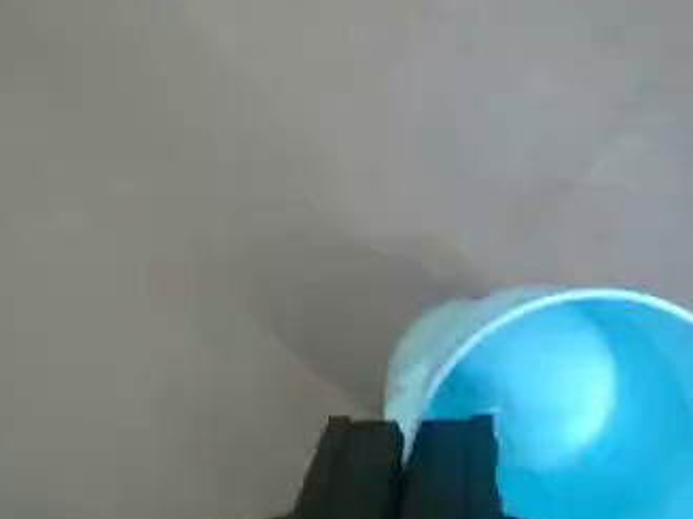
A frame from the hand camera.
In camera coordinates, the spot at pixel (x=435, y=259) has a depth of 37.5 centimetres.
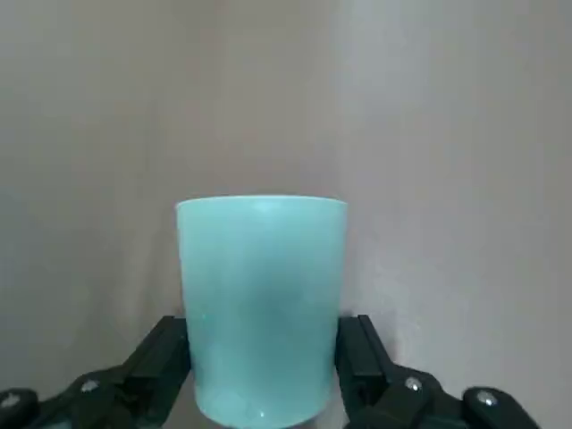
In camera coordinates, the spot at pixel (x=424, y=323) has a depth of 17.0 centimetres.
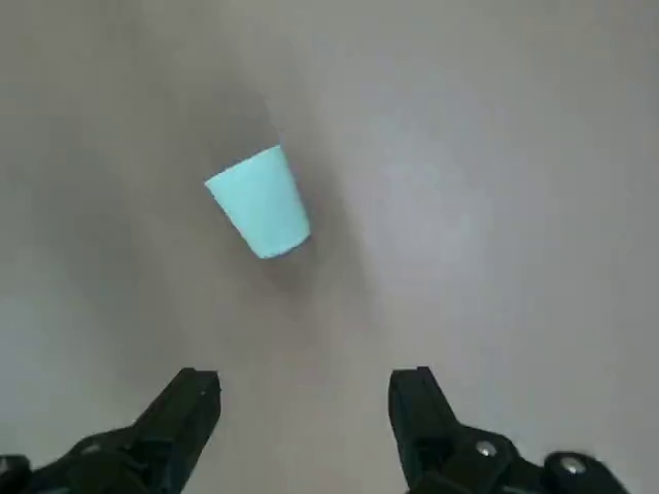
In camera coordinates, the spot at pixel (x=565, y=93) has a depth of 36.2 centimetres.
